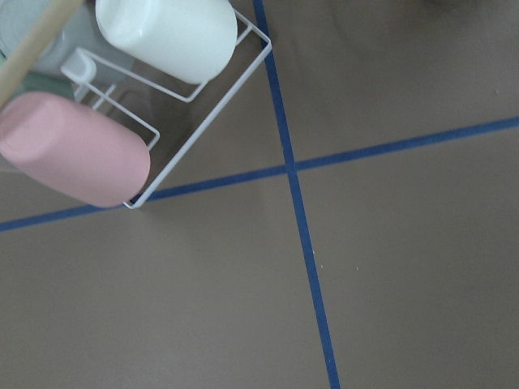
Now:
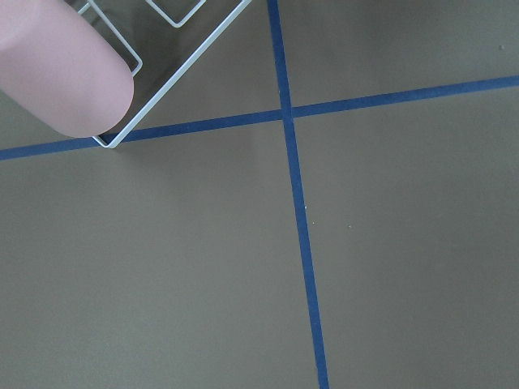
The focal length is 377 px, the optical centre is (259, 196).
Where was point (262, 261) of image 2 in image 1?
[275, 305]
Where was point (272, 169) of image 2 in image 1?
[279, 220]
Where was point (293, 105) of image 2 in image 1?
[295, 160]
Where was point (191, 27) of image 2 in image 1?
[202, 98]
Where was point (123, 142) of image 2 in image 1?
[147, 201]
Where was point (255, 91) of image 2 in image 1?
[261, 149]
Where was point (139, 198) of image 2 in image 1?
[163, 251]
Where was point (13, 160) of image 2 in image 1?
[55, 222]
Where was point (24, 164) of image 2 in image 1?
[65, 225]
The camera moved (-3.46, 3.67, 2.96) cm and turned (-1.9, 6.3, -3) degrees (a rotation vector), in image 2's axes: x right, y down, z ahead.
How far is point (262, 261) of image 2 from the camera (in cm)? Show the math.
Match in image 1: (275, 305)
Lens distortion: small
With the camera's turn undone = (275, 305) rotated by (1.9, -6.3, 3) degrees = (228, 291)
Disparity in x = 228 - 262 = -34 px
Pixels from centre = 228 - 259 = -31 px
Depth = (focal length * move right - pixels from centre * move ahead) / disparity = (377 * (-3.46) - (-31) * 2.96) / (-34) = (-1304.42 - (-91.76)) / (-34) = -1212.66 / (-34) = 35.7 cm
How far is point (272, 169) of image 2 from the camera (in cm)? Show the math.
Match in image 1: (279, 220)
Lens distortion: small
With the camera's turn undone = (279, 220) rotated by (1.9, -6.3, 3) degrees = (237, 207)
Disparity in y = 207 - 169 = 38 px
Pixels from centre = 207 - 196 = 11 px
Depth = (focal length * move down - pixels from centre * move ahead) / disparity = (377 * 3.67 - 11 * 2.96) / 38 = (1383.59 - 32.56) / 38 = 1351.03 / 38 = 35.6 cm
